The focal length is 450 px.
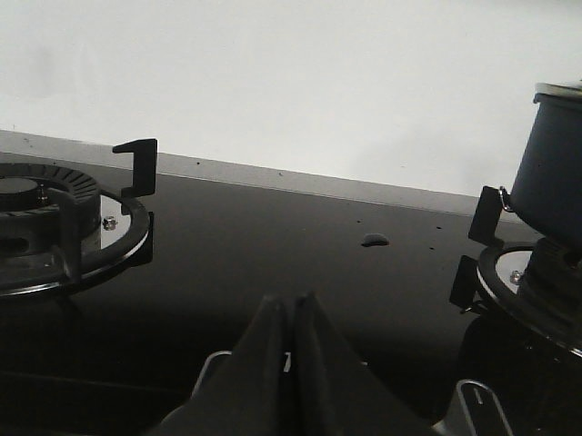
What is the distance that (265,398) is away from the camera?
0.063 m

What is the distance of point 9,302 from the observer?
0.251 m

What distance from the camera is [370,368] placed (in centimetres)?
23.7

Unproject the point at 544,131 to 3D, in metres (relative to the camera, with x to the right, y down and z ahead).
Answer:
(0.165, -0.045, 0.295)

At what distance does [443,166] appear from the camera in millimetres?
574

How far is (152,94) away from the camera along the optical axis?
0.542m

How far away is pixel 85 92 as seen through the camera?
540 millimetres

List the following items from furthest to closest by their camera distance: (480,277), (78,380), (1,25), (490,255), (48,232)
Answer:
(1,25) > (490,255) > (480,277) > (48,232) > (78,380)

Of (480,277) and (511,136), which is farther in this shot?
(511,136)

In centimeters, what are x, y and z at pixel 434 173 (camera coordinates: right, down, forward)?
(18.3, -3.5, 57.7)

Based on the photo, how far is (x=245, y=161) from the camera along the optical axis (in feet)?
1.883

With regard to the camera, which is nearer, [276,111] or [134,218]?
[134,218]

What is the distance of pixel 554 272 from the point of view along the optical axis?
318mm

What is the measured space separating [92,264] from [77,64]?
340mm

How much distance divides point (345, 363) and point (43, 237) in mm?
264

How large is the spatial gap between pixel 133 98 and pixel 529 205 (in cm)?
44.3

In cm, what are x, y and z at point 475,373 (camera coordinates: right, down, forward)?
(10.0, 9.4, 24.6)

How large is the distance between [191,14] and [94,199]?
0.941ft

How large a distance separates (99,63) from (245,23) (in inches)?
6.95

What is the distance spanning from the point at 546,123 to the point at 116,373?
0.959 feet

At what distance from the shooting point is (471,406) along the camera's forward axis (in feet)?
0.600

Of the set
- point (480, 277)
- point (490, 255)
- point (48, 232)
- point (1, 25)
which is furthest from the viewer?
point (1, 25)

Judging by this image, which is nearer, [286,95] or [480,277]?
[480,277]
